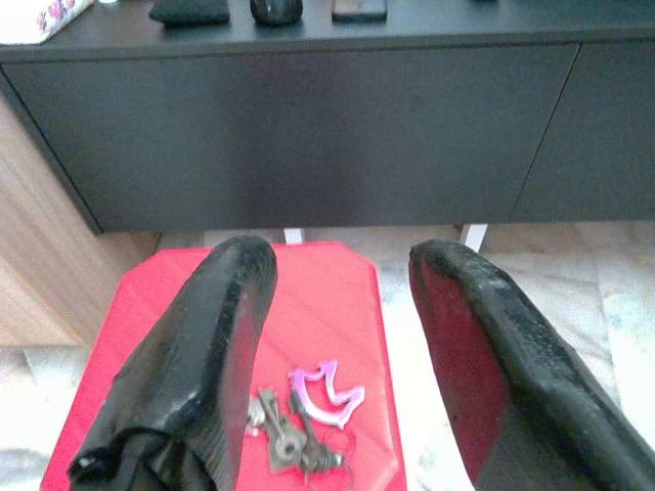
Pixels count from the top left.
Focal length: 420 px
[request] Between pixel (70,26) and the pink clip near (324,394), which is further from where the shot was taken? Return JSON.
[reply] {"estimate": "pixel (70,26)"}
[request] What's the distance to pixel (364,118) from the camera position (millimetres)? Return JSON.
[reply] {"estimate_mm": 570}
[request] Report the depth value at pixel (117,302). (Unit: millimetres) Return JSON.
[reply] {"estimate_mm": 392}
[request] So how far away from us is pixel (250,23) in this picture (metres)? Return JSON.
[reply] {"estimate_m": 0.526}
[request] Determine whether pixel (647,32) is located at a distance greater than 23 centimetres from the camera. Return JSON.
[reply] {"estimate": true}
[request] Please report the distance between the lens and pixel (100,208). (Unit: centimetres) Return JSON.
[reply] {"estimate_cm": 72.2}
